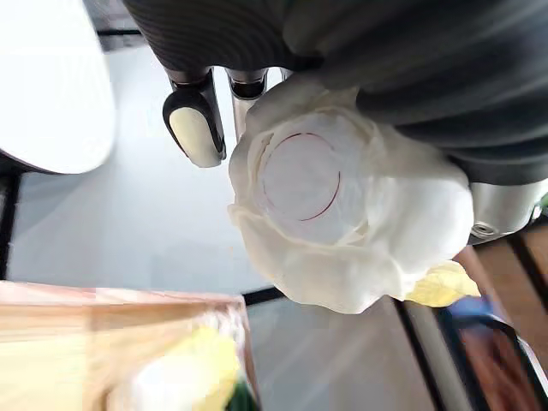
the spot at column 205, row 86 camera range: 0.11 meters
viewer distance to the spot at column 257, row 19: 0.07 meters
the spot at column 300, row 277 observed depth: 0.09 meters
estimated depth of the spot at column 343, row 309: 0.09 meters
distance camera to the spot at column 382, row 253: 0.08 meters
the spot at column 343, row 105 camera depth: 0.08 meters
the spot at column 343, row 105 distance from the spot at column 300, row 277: 0.06 meters
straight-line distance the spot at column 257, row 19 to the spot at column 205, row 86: 0.05 meters
